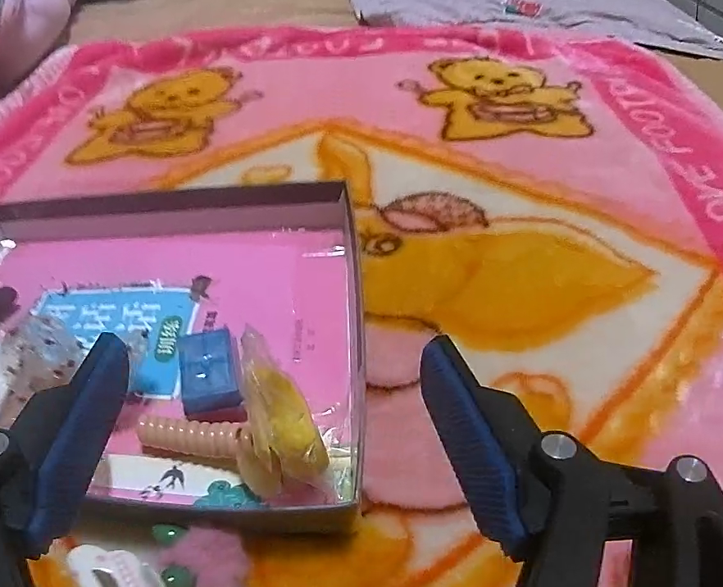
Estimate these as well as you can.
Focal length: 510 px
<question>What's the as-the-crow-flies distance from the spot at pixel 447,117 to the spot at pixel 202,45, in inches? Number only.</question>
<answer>14.6</answer>
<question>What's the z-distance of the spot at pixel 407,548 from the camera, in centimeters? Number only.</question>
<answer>20.8</answer>
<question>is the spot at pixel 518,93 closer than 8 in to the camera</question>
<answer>no</answer>
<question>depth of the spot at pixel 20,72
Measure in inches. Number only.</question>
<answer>24.8</answer>
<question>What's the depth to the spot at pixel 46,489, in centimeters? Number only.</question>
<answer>6.7</answer>
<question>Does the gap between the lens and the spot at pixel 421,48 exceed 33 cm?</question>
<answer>yes</answer>
